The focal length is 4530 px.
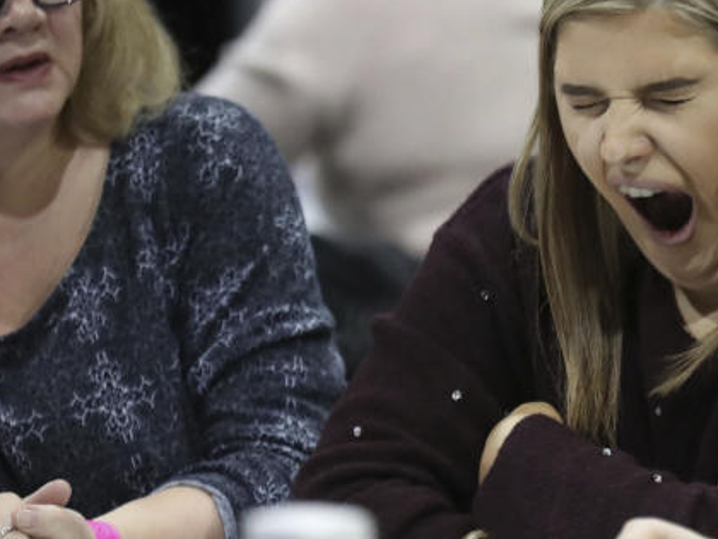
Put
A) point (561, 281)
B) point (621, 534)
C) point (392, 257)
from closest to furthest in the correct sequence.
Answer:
point (621, 534)
point (561, 281)
point (392, 257)

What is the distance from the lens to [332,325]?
463 cm

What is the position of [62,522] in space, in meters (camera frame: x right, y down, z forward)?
(-0.25, 0.22, 3.87)

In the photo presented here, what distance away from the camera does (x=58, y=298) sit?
4.51 metres

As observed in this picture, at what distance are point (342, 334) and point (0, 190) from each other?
2.10ft

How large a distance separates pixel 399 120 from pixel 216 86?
30 centimetres

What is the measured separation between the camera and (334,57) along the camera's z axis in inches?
282

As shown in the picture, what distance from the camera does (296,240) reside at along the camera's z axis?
4.60 metres

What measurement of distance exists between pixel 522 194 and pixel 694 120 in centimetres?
44

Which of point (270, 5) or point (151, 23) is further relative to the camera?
point (270, 5)

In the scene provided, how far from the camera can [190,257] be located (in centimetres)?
458

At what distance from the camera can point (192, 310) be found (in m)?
4.57

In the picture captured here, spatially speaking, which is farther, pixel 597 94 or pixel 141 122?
pixel 141 122

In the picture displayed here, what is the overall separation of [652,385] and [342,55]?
317 centimetres

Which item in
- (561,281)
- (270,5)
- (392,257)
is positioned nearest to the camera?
(561,281)

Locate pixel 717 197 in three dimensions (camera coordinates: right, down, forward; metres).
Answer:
(0.30, -0.06, 3.83)

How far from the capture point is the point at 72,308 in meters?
4.51

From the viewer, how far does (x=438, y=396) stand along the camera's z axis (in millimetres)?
4125

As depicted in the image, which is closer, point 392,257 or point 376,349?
point 376,349

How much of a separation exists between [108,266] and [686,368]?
2.60 feet

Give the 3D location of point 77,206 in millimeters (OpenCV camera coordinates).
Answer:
(-286, -64, 4610)

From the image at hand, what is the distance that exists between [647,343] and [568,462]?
0.86 ft

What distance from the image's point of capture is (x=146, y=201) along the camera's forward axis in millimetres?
4591
